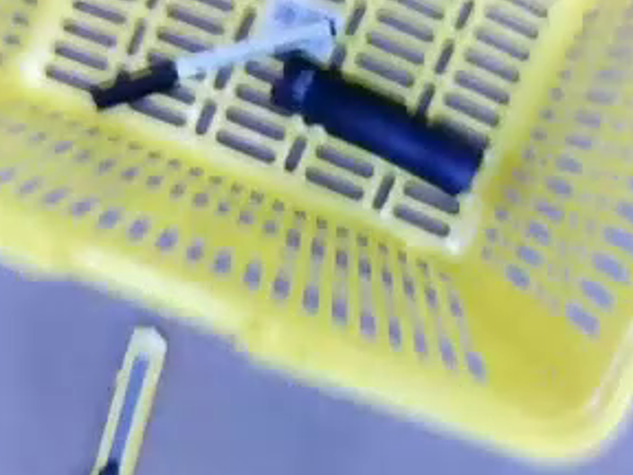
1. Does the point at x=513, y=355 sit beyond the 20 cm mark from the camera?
Yes.
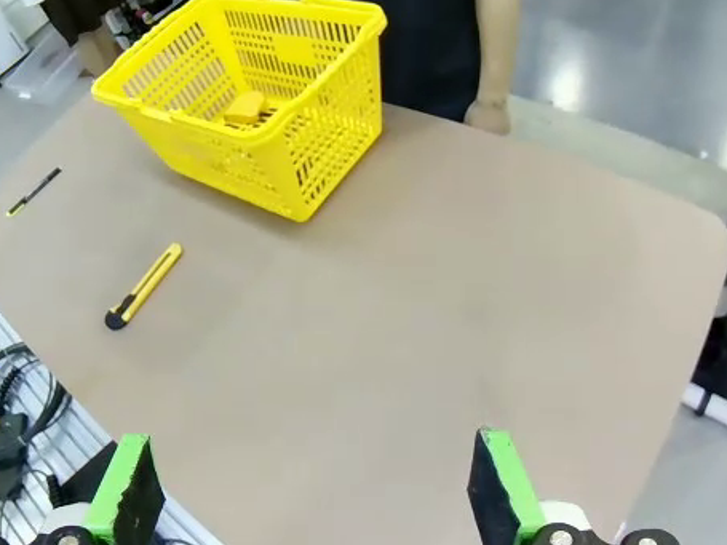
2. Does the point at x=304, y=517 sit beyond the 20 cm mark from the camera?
Yes.
